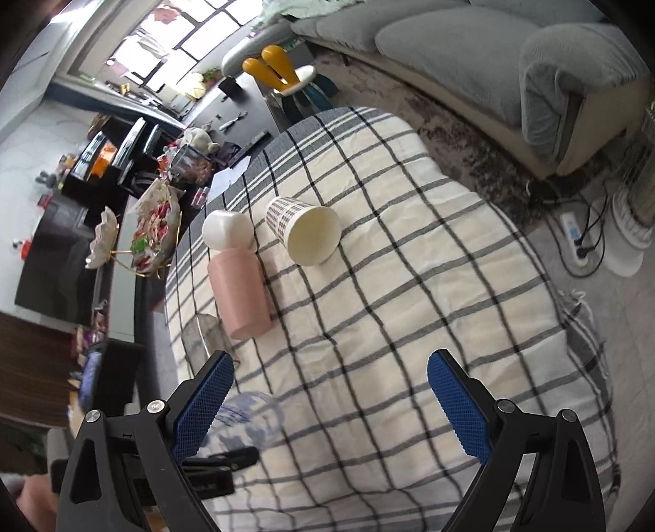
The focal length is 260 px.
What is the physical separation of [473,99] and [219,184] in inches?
29.82

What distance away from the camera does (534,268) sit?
193 mm

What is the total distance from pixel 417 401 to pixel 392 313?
3.74 inches

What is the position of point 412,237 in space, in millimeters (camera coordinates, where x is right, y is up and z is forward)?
(93, 32, 270)

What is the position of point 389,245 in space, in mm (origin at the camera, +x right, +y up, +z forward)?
(69, 23, 281)

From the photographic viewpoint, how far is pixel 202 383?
8.1cm

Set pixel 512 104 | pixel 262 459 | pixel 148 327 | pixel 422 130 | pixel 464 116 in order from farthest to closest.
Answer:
1. pixel 148 327
2. pixel 422 130
3. pixel 464 116
4. pixel 512 104
5. pixel 262 459

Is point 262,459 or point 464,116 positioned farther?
point 464,116

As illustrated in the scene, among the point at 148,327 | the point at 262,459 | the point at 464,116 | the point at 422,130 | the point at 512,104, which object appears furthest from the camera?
the point at 148,327

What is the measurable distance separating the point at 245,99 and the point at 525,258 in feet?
3.857

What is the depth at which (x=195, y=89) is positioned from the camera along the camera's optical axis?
3114 millimetres

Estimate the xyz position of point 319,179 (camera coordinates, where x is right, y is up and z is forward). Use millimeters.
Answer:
(-12, 129, 367)

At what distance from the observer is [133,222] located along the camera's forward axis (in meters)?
1.690

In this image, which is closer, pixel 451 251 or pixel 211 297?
pixel 451 251

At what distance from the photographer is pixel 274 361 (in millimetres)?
307

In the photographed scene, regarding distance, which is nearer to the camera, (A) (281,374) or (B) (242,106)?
(A) (281,374)

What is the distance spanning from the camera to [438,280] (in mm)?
241

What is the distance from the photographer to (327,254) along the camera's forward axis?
1.025 feet

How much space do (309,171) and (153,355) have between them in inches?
67.33

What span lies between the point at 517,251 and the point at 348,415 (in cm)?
24.7

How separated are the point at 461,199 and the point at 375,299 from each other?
150mm

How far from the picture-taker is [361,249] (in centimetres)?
29.7

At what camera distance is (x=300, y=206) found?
284mm
